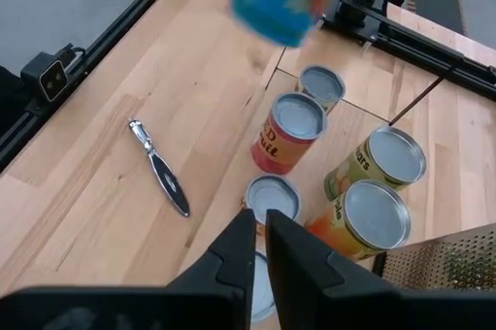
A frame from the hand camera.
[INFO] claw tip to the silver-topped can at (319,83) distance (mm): 357
